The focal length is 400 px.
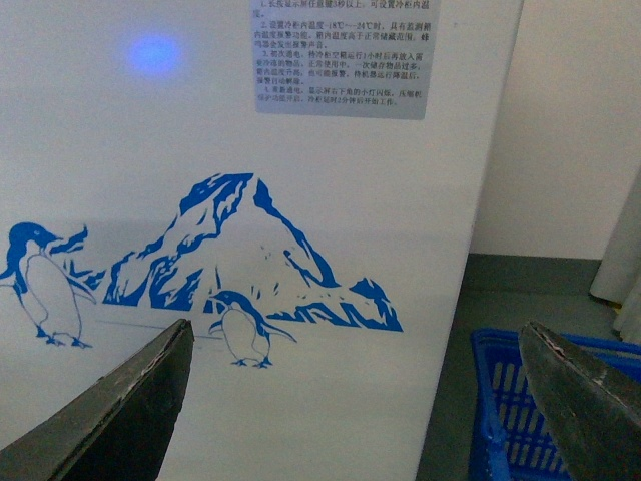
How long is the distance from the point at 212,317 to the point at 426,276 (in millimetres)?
179

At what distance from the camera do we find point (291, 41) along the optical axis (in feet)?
0.764

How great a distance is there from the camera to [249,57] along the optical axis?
239mm

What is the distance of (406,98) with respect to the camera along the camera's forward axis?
24.1 centimetres

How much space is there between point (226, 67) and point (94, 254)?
18.6cm

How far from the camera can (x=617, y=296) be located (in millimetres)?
872

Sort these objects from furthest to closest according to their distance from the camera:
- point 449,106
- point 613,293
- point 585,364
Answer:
point 613,293
point 449,106
point 585,364

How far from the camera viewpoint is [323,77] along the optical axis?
0.241 meters

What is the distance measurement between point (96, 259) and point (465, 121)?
0.294m

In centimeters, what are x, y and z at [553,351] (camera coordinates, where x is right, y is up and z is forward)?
(5.2, -2.3, 8.8)

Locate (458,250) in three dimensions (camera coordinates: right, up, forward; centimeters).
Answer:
(9.9, -0.3, 28.8)

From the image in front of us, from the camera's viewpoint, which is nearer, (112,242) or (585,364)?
(585,364)

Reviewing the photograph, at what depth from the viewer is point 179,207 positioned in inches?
11.54

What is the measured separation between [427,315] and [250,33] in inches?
9.26

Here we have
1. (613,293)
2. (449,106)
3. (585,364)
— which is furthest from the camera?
(613,293)

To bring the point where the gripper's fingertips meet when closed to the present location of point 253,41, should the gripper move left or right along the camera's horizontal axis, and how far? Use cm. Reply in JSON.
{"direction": "left", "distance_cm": 4.7}

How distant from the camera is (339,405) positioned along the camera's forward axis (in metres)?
0.373

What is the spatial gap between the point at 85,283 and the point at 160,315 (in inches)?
2.64

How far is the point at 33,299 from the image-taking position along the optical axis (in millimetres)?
346

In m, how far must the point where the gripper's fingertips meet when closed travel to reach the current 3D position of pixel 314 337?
0.244

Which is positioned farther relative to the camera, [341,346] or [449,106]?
[341,346]

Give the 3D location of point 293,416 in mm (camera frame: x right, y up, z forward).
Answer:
(-26, -166, 386)

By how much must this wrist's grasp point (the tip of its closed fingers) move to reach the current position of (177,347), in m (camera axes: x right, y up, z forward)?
(-0.040, -0.001, -0.010)

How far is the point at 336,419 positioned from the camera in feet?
1.256

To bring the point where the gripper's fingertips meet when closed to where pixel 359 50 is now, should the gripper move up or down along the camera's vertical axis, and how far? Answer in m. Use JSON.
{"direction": "up", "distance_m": 0.136}

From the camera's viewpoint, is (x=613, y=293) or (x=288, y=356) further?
(x=613, y=293)

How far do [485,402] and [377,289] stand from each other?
24.6 cm
